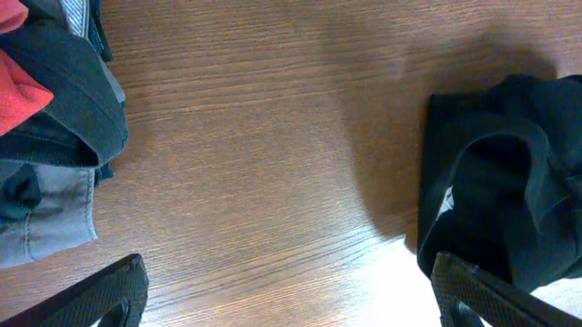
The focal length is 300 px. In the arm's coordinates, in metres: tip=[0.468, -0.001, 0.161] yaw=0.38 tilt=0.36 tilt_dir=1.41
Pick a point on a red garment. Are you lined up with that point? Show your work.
Red garment: at (25, 96)
Where the gripper would land: (254, 173)
Error right in the image ≈ -0.112 m
Error up in the image ≈ 0.057 m
Image right, in the arm's axes = (cos(yaw), sin(yaw)) = (cos(0.38), sin(0.38)) = (0.929, 0.371)
Image up, in the arm's axes = (-sin(yaw), cos(yaw)) = (-0.371, 0.929)
Move = error right · image right + error up · image up = -0.112 · (0.929, 0.371) + 0.057 · (-0.371, 0.929) = (-0.125, 0.011) m
New position = tip + move = (0.468, -0.001) + (-0.125, 0.011) = (0.343, 0.010) m
Distance to move = √((-0.125)² + 0.011²) = 0.125 m
Lined up (within 0.02 m)? 0.125 ≥ 0.02, so no
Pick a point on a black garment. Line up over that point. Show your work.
Black garment: at (502, 155)
Where the gripper would land: (254, 173)
Error right in the image ≈ 0.209 m
Error up in the image ≈ 0.018 m
Image right, in the arm's axes = (cos(yaw), sin(yaw)) = (cos(0.38), sin(0.38)) = (0.929, 0.371)
Image up, in the arm's axes = (-sin(yaw), cos(yaw)) = (-0.371, 0.929)
Move = error right · image right + error up · image up = 0.209 · (0.929, 0.371) + 0.018 · (-0.371, 0.929) = (0.187, 0.094) m
New position = tip + move = (0.468, -0.001) + (0.187, 0.094) = (0.655, 0.093) m
Distance to move = √(0.187² + 0.094²) = 0.209 m
Lined up before moving (within 0.02 m)? 0.209 ≥ 0.02, so no
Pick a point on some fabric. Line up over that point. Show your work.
Fabric: at (45, 228)
Where the gripper would land: (254, 173)
Error right in the image ≈ -0.132 m
Error up in the image ≈ -0.020 m
Image right, in the arm's axes = (cos(yaw), sin(yaw)) = (cos(0.38), sin(0.38)) = (0.929, 0.371)
Image up, in the arm's axes = (-sin(yaw), cos(yaw)) = (-0.371, 0.929)
Move = error right · image right + error up · image up = -0.132 · (0.929, 0.371) + (-0.020) · (-0.371, 0.929) = (-0.115, -0.068) m
New position = tip + move = (0.468, -0.001) + (-0.115, -0.068) = (0.353, -0.069) m
Distance to move = √((-0.115)² + (-0.068)²) = 0.134 m
Lined up before moving (within 0.02 m)? 0.134 ≥ 0.02, so no
